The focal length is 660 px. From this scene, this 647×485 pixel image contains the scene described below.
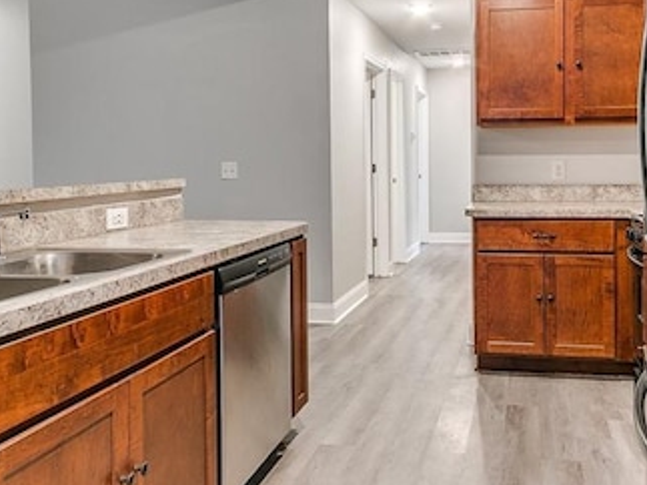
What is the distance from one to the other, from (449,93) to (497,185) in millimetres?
4934

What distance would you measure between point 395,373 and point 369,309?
151cm

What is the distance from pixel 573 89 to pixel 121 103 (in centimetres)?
321

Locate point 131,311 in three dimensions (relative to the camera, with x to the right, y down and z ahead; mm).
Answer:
(-444, 156, 1689)

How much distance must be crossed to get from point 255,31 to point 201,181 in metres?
1.13

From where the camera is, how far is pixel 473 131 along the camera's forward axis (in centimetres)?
393

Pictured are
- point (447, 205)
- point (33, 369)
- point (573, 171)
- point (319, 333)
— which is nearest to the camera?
point (33, 369)

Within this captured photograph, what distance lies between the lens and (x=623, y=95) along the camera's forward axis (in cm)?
334

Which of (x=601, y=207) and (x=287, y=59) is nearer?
(x=601, y=207)

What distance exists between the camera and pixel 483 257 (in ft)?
11.4

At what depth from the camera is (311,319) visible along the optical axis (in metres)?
4.72

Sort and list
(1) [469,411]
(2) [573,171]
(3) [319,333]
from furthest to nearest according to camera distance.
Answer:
(3) [319,333] > (2) [573,171] > (1) [469,411]

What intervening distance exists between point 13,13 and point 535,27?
470 cm

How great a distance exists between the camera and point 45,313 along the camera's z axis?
1405 mm

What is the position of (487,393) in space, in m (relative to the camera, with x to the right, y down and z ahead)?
(0.81, 0.73, 3.24)

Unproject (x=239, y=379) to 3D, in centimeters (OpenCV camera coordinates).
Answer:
(-25, 43, 224)

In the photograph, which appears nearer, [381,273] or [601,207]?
[601,207]

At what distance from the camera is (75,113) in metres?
5.11

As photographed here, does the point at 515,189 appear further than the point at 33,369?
Yes

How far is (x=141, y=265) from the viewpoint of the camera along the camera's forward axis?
1.81 m

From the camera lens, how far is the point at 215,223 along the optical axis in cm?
291

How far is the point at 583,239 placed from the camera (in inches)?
128

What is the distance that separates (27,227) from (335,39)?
2.91 meters
